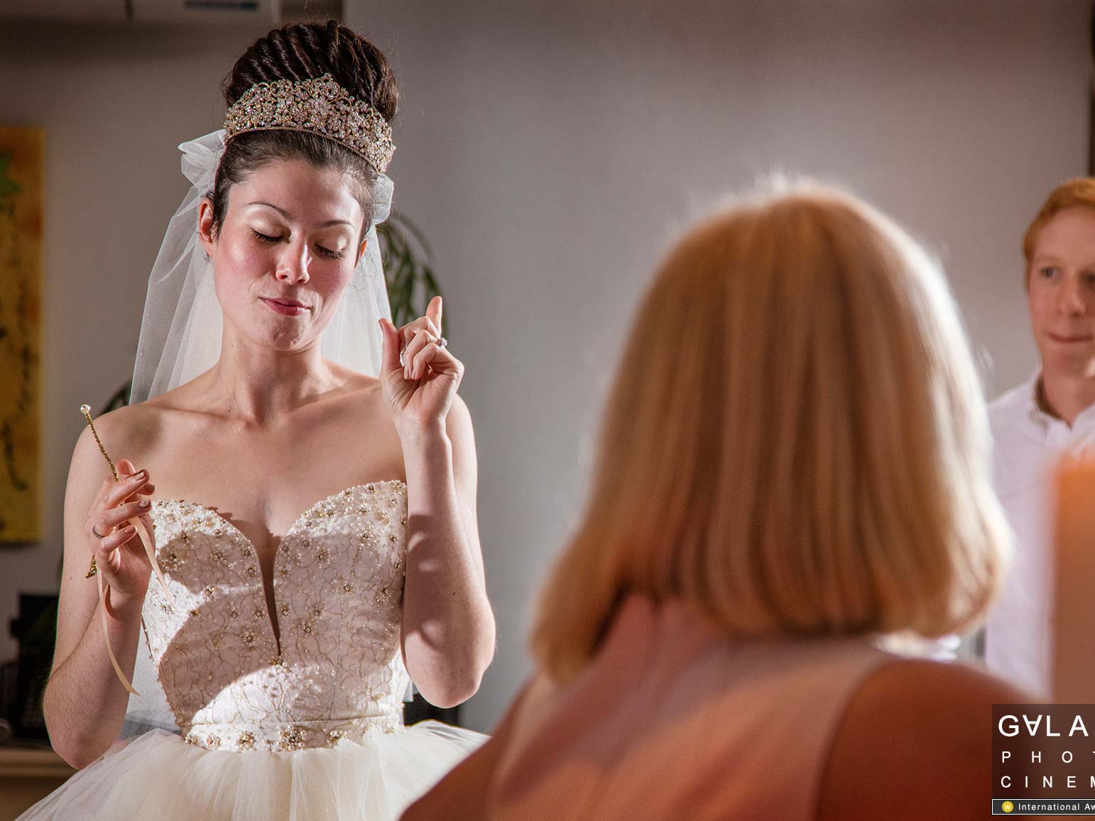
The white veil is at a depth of 5 feet.
